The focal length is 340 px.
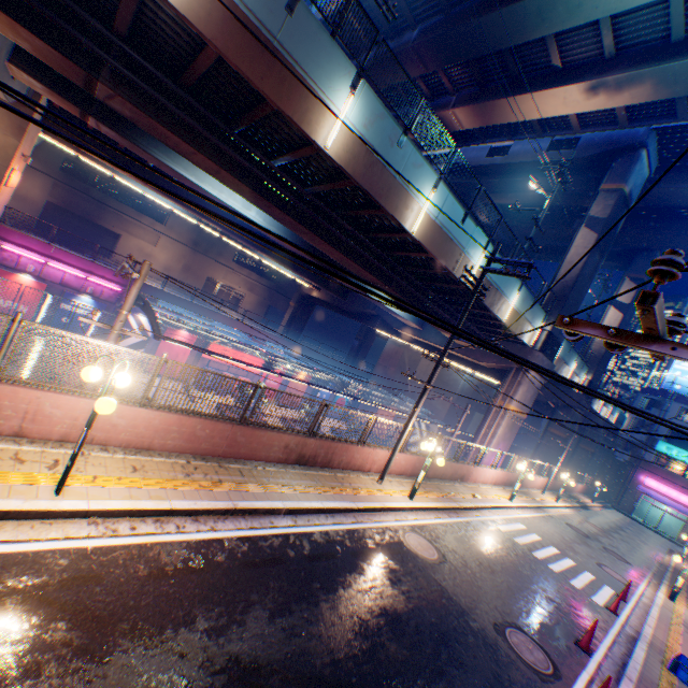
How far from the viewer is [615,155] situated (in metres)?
24.5

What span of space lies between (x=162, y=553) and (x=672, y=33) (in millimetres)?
28392

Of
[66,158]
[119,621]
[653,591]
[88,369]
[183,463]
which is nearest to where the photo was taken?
[119,621]

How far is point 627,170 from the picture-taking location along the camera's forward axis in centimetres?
2350

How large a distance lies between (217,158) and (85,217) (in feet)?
126

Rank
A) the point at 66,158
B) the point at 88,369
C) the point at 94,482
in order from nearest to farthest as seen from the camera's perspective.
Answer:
the point at 88,369, the point at 94,482, the point at 66,158

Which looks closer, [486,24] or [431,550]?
[431,550]

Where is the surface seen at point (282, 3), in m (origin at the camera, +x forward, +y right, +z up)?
(8.78, -1.58, 8.69)

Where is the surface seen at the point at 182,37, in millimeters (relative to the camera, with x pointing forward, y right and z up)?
(8859, -4167, 7904)

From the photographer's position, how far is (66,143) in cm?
2544

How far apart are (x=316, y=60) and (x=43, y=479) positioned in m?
11.8

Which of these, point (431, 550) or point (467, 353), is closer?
point (431, 550)

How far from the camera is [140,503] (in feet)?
20.9

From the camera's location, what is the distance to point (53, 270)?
23641 mm

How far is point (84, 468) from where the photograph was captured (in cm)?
656

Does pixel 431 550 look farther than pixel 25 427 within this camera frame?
Yes

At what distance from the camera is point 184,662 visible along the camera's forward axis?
442cm

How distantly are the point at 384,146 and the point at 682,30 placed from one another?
1709cm

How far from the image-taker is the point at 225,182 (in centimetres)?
1383

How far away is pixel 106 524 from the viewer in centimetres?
585

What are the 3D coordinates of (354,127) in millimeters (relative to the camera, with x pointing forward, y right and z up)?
(11062, 328, 6966)

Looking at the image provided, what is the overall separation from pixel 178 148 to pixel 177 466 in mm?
10999

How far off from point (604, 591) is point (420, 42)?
1201 inches
